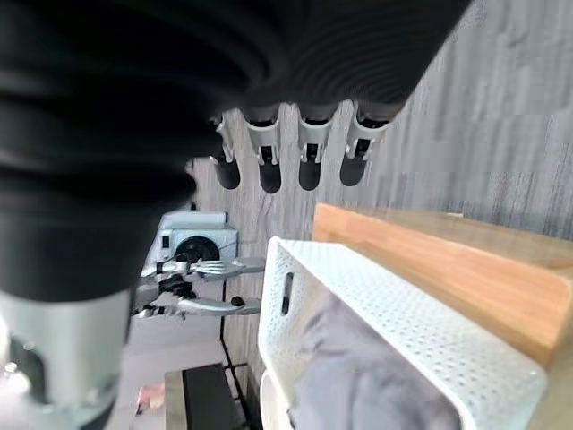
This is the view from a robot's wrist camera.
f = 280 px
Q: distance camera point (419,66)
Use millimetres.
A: Estimated at 71 millimetres.
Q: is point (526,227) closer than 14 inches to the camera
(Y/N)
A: N.
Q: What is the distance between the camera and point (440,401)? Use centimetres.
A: About 25.0 centimetres from the camera.
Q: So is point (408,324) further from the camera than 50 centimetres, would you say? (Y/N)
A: N.
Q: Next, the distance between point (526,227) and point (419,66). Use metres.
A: About 0.774 metres apart.
